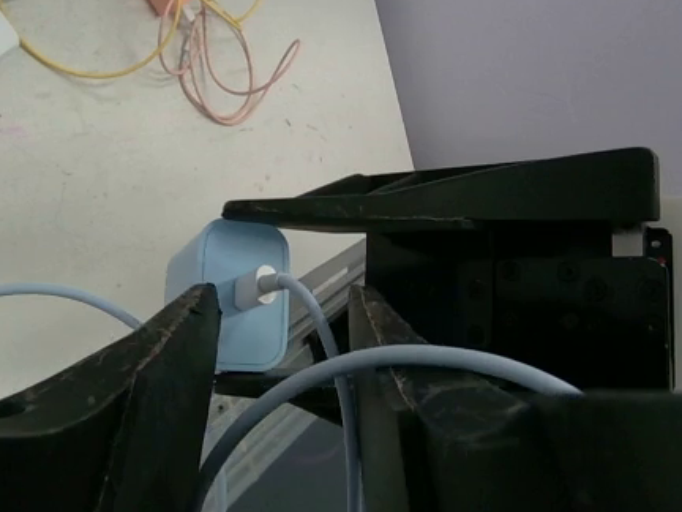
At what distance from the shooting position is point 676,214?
190 millimetres

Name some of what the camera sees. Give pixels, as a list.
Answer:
- pale blue cable (340, 389)

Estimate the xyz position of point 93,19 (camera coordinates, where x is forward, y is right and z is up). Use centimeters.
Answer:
(43.7, -18.1, 17.3)

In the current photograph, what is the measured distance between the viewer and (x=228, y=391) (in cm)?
16.7

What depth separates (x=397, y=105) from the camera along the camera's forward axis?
85.4 cm

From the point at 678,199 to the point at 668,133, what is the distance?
0.661 metres

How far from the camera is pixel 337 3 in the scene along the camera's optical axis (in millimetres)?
741

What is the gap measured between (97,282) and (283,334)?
295mm

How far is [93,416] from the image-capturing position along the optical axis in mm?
68

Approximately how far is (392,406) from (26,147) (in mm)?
383

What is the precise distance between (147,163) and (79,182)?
6.5cm

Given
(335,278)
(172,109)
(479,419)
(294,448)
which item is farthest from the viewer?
(335,278)

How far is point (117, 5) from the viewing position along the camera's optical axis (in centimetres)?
45.7

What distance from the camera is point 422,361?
0.096 meters

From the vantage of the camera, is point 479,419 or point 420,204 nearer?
point 479,419

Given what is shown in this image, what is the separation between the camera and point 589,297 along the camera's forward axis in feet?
0.631

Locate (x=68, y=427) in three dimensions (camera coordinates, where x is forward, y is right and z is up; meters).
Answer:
(0.061, -0.027, -0.017)

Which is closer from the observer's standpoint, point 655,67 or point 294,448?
point 294,448
